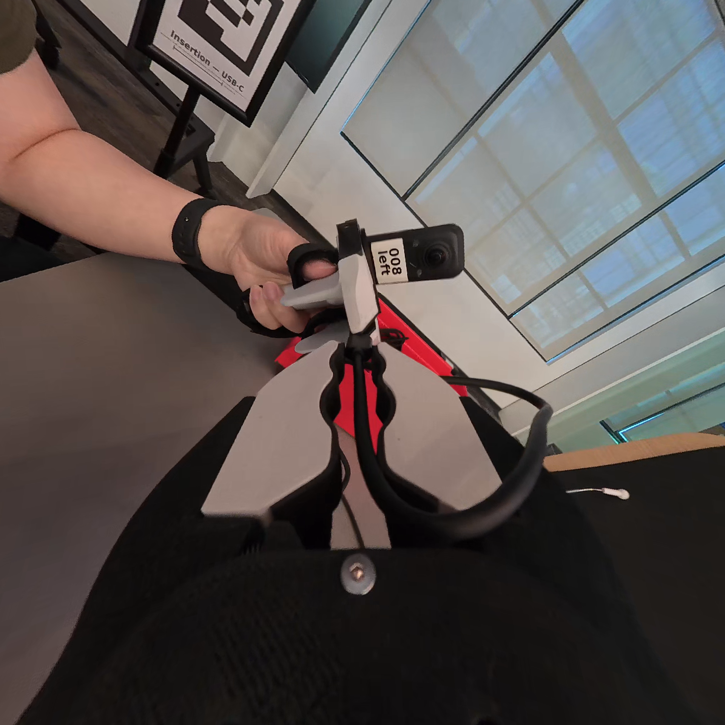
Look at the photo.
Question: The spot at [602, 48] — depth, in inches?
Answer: 79.7

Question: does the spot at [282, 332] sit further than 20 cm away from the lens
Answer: yes

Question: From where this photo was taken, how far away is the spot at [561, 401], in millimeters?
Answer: 3077

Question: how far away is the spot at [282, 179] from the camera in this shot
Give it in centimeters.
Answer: 259.4

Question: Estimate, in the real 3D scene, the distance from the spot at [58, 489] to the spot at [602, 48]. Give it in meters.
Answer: 3.357

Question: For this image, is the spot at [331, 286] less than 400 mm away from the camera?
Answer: yes

